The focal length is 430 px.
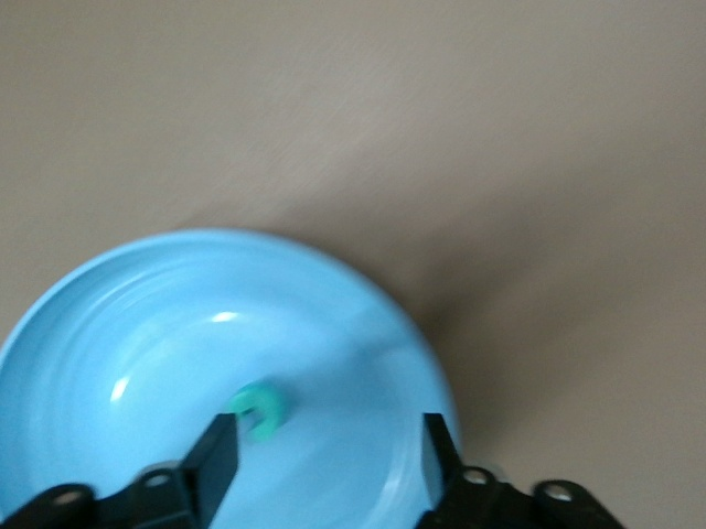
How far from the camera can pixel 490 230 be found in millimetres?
188

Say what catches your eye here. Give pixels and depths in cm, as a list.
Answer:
- blue plate [99, 331]: 18.4 cm

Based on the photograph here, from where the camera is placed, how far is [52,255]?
188 mm

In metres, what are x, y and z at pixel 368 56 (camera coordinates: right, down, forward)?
(0.005, -0.089, 0.177)

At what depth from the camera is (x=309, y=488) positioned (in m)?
0.199

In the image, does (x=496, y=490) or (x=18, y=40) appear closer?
(x=496, y=490)

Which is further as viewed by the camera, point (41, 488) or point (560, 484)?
point (41, 488)

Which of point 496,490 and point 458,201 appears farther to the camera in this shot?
point 458,201

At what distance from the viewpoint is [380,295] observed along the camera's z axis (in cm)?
19.0

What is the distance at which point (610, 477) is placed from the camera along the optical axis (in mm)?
205

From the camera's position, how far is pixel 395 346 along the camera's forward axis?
0.181 meters

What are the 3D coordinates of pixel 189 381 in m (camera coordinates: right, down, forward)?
(-0.075, 0.051, 0.192)

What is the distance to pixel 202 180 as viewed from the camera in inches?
7.22

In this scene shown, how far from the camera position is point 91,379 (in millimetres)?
189

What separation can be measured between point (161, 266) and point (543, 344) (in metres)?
0.172

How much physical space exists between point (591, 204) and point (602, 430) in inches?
4.23

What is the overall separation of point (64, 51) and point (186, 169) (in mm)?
68

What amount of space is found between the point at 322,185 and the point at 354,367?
0.081 meters
